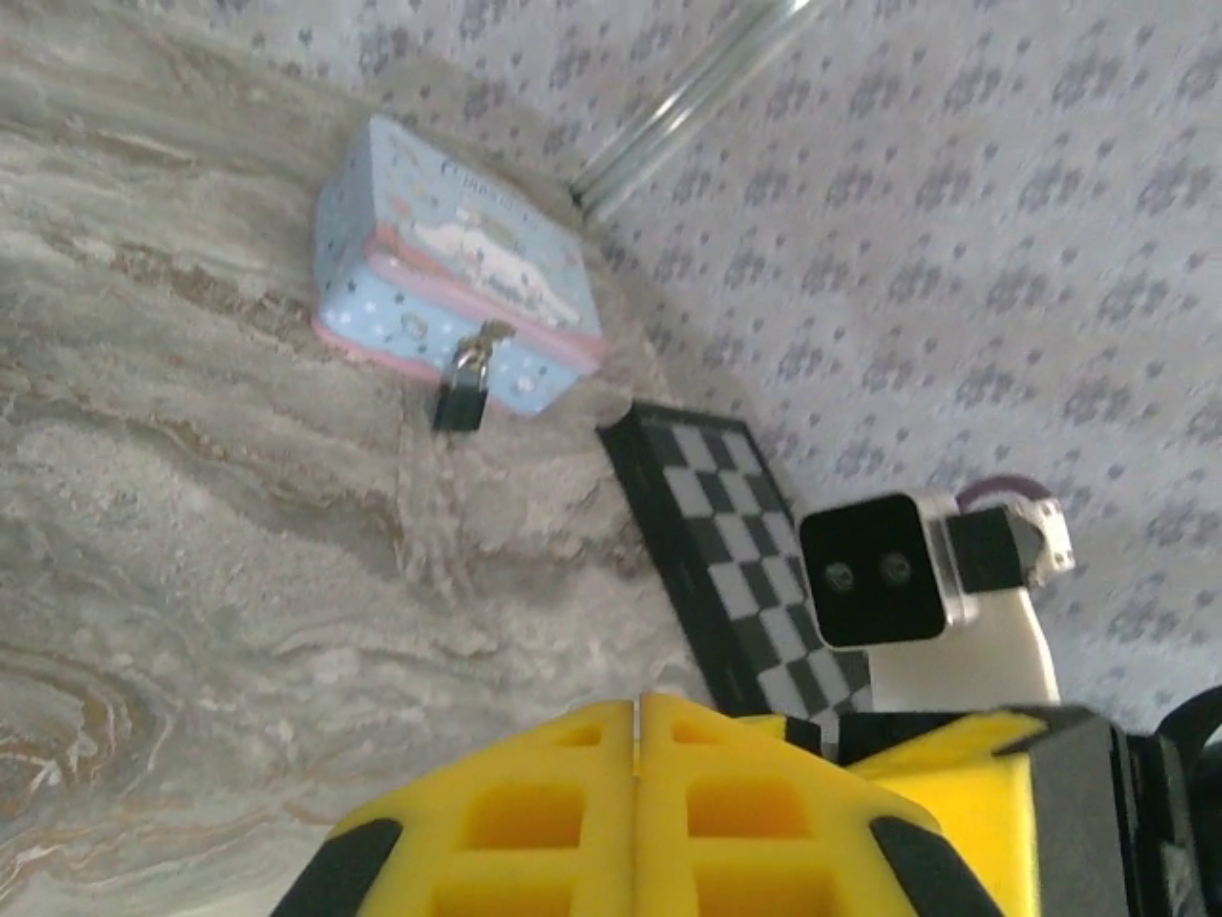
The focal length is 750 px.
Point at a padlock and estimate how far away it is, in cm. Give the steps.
Position in the image: (464, 383)
Opposite edges: (450, 432), (489, 322)
Apparent size = √((489 − 450)² + (432 − 322)²) = 117 px
Real size ≈ 7.2 cm
Depth = focal length × real size / apparent size = 750 × 7.2 / 117 = 46.2 cm
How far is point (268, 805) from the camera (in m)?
0.283
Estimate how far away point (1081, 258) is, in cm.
57.8
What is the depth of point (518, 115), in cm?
71.1
